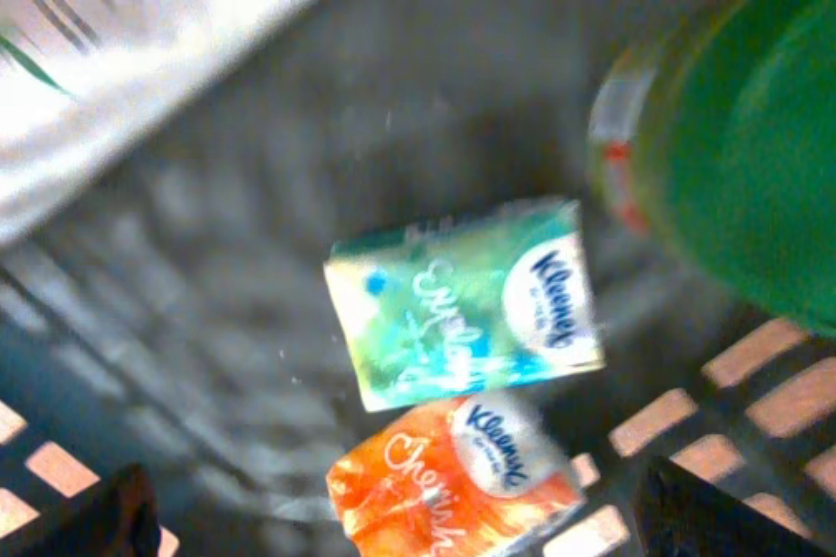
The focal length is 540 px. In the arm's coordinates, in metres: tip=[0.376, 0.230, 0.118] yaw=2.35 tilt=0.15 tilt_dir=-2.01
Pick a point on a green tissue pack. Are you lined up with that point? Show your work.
Green tissue pack: pixel (466, 324)
Where the gripper would land: (408, 342)
Error right in the picture ≈ 0.016 m
Error up in the picture ≈ 0.006 m
Picture right, in the arm's axes = (cos(yaw), sin(yaw)) = (cos(2.35), sin(2.35)) = (-0.703, 0.711)
Picture up, in the arm's axes = (-sin(yaw), cos(yaw)) = (-0.711, -0.703)
Move = error right × picture right + error up × picture up = 0.016 × (-0.703, 0.711) + 0.006 × (-0.711, -0.703) = (-0.016, 0.007) m
New position = tip + move = (0.376, 0.230) + (-0.016, 0.007) = (0.360, 0.237) m
Distance to move = √((-0.016)² + 0.007²) = 0.017 m
Lined up (within 0.02 m)? 0.017 < 0.02, so yes
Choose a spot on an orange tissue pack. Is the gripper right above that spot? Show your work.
Orange tissue pack: pixel (447, 488)
Where the gripper would land: (408, 342)
Error right in the picture ≈ 0.013 m
Error up in the picture ≈ -0.049 m
Picture right, in the arm's axes = (cos(yaw), sin(yaw)) = (cos(2.35), sin(2.35)) = (-0.703, 0.711)
Picture up, in the arm's axes = (-sin(yaw), cos(yaw)) = (-0.711, -0.703)
Move = error right × picture right + error up × picture up = 0.013 × (-0.703, 0.711) + (-0.049) × (-0.711, -0.703) = (0.026, 0.044) m
New position = tip + move = (0.376, 0.230) + (0.026, 0.044) = (0.402, 0.274) m
Distance to move = √(0.026² + 0.044²) = 0.051 m
Lined up (within 0.02 m)? 0.051 ≥ 0.02, so no
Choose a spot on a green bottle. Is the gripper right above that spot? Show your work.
Green bottle: pixel (797, 150)
Where the gripper would land: (408, 342)
Error right in the picture ≈ 0.063 m
Error up in the picture ≈ 0.058 m
Picture right, in the arm's axes = (cos(yaw), sin(yaw)) = (cos(2.35), sin(2.35)) = (-0.703, 0.711)
Picture up, in the arm's axes = (-sin(yaw), cos(yaw)) = (-0.711, -0.703)
Move = error right × picture right + error up × picture up = 0.063 × (-0.703, 0.711) + 0.058 × (-0.711, -0.703) = (-0.086, 0.004) m
New position = tip + move = (0.376, 0.230) + (-0.086, 0.004) = (0.290, 0.234) m
Distance to move = √((-0.086)² + 0.004²) = 0.086 m
Lined up (within 0.02 m)? 0.086 ≥ 0.02, so no
